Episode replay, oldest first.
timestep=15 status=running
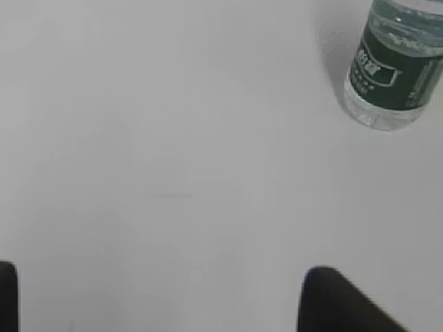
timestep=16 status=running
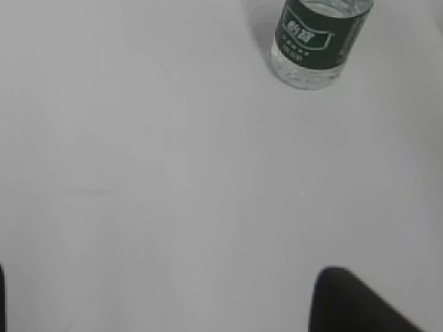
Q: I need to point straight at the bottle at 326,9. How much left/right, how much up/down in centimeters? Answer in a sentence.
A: Jog 11.2 cm to the right and 1.0 cm up.
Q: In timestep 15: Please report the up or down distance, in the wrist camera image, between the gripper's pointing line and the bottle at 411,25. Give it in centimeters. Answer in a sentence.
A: Shift 0.4 cm up to line up.
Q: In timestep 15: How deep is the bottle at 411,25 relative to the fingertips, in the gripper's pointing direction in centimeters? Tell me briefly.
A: Around 27.6 cm to go.
